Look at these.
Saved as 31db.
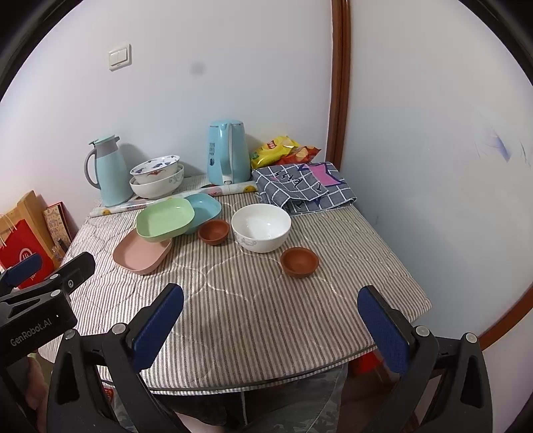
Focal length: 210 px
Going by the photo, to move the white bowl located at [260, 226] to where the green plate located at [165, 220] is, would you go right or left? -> left
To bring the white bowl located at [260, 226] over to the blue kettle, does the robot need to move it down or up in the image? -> up
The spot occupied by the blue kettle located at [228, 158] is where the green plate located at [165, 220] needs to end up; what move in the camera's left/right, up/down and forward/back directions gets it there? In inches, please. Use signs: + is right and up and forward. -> (5.5, 6.7, 3.1)
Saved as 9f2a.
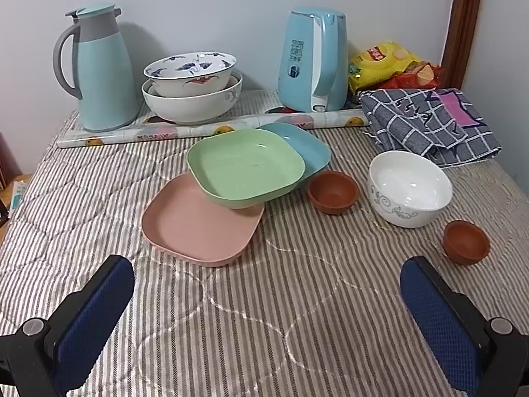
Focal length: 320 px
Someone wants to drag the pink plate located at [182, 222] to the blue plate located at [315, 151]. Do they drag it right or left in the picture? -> right
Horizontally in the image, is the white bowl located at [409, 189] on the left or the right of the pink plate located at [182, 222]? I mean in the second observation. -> right
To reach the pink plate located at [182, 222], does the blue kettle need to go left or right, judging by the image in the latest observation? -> left
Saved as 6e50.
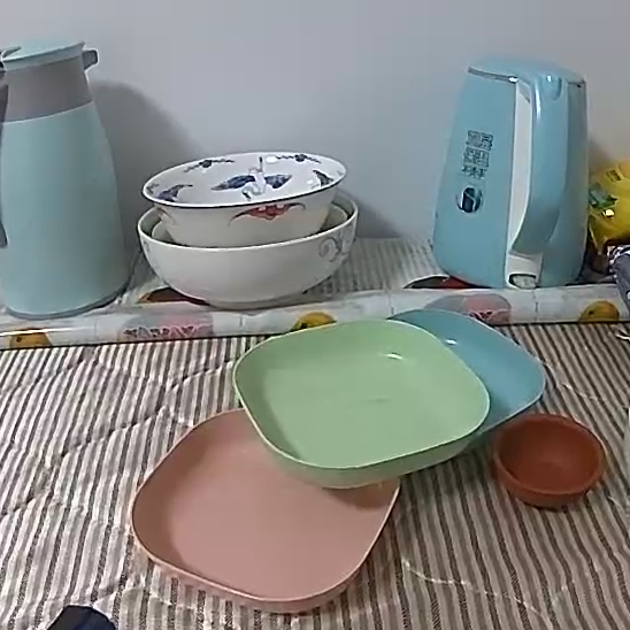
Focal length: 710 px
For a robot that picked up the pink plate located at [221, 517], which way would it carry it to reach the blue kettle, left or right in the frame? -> right
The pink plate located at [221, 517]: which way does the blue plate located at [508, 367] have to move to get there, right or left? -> left
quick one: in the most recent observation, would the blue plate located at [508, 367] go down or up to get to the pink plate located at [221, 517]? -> down
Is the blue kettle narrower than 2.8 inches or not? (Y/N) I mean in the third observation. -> N
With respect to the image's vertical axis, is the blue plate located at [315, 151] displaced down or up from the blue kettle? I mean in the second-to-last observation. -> down
